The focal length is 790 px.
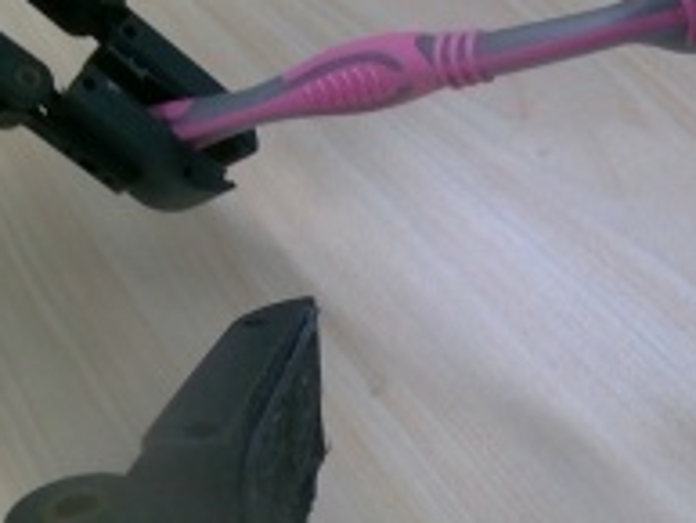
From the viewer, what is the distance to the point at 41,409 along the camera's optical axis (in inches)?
10.13

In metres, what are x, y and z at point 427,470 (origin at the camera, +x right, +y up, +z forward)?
(0.021, -0.055, 0.202)

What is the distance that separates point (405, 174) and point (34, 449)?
142 mm

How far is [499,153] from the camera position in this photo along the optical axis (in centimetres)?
23.8

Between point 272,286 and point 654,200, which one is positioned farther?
point 272,286

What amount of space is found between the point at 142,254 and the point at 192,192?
9.4cm

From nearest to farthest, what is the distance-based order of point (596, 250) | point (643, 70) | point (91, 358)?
1. point (596, 250)
2. point (643, 70)
3. point (91, 358)

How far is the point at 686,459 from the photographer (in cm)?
17.9

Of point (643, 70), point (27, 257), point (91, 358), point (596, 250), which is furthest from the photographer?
point (27, 257)

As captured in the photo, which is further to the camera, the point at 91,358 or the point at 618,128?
the point at 91,358

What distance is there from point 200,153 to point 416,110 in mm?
94

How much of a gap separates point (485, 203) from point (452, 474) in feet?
0.265

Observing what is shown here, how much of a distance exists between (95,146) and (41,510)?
0.403 feet

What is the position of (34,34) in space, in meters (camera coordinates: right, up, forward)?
(-0.124, 0.091, 0.341)

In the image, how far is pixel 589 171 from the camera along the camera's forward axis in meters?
0.224

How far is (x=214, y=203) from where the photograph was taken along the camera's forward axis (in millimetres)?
273

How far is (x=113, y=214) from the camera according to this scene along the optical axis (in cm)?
28.7

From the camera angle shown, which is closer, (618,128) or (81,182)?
(618,128)

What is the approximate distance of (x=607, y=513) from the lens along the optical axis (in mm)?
180

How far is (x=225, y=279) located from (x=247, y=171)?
4.0cm

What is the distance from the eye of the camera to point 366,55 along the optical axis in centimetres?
14.0

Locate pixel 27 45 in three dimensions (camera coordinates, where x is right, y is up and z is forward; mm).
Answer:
(-127, 86, 340)

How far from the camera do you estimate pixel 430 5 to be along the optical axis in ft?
0.905
